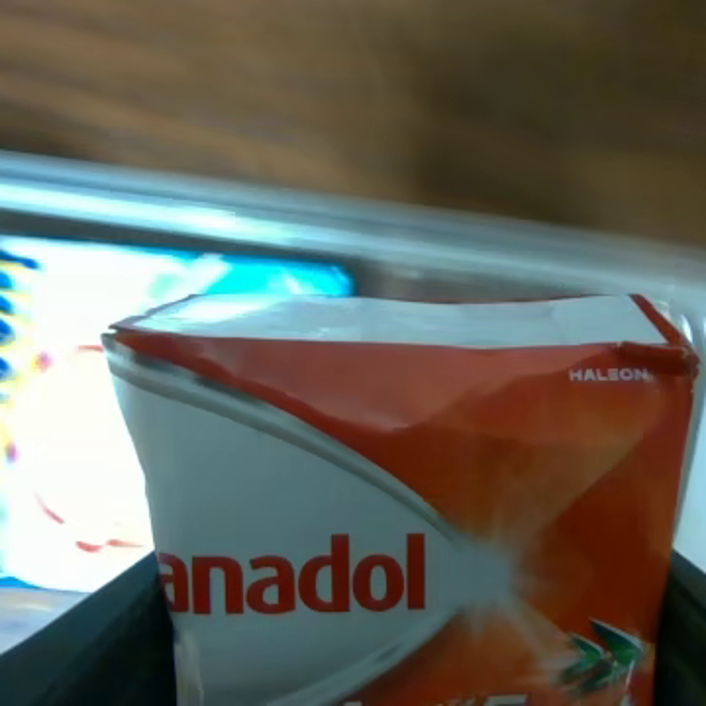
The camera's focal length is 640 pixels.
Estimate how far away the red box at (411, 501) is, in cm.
7.3
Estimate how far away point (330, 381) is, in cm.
6.9
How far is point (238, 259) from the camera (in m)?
0.175
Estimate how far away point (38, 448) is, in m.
0.178
